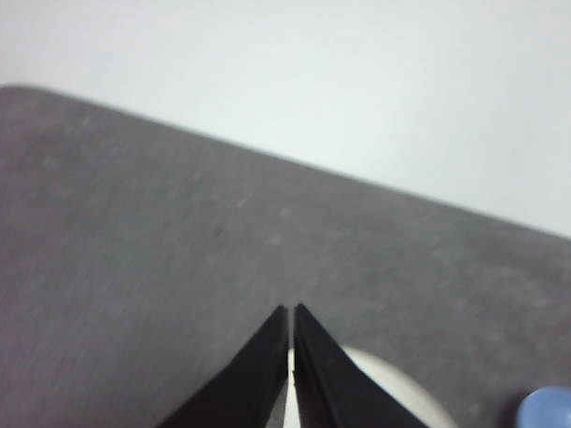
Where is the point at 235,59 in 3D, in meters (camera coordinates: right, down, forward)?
(-0.080, -0.249, 0.684)

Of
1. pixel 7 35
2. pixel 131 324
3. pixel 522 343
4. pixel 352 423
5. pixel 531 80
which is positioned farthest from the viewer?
pixel 531 80

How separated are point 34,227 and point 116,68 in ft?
1.145

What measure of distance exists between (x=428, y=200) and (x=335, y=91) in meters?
0.305

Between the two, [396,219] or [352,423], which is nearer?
[352,423]

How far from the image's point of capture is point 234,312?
0.416 m

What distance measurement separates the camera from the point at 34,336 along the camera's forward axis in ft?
1.068

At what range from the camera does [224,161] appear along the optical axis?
0.693 metres

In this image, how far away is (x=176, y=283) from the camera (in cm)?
42.5

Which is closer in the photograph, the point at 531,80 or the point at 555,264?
the point at 531,80

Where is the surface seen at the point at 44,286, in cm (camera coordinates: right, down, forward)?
(-20.7, 6.3, 36.8)

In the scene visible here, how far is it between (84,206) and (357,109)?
0.476 metres

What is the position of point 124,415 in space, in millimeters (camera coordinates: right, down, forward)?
(-112, 141, 298)

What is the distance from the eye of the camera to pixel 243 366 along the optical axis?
0.087m

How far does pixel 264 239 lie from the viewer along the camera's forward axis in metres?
0.543

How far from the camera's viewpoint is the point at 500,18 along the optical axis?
0.681 m

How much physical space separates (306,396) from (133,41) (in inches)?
26.80

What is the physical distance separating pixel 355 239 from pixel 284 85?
289 millimetres

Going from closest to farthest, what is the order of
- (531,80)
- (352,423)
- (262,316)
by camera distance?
(352,423) → (262,316) → (531,80)

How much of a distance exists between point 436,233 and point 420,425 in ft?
2.334

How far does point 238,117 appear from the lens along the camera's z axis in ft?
2.411

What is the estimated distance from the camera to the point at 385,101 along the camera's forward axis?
2.437ft
